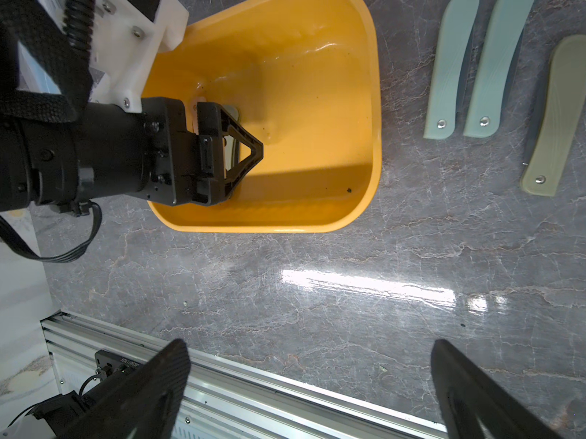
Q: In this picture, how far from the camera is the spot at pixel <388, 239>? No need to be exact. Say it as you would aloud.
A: Twenty-three centimetres.
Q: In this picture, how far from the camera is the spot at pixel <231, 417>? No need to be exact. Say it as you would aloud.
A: Thirty-nine centimetres.
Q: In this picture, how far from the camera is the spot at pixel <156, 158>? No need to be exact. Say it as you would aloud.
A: Eighteen centimetres.
